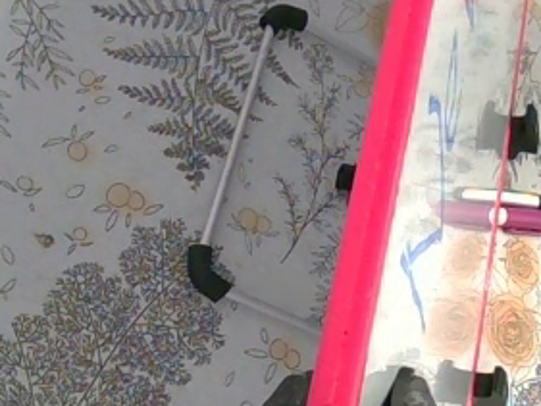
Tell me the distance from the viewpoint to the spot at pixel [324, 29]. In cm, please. The camera is 44.0 centimetres from the spot at pixel [324, 29].
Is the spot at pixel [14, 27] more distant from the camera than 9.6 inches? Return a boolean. True
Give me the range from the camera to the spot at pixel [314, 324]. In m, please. Roughly 0.382 metres from the viewpoint.
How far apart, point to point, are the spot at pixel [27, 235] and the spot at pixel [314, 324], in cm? approx 13.1 centimetres
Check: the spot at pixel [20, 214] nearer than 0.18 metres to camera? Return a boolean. False
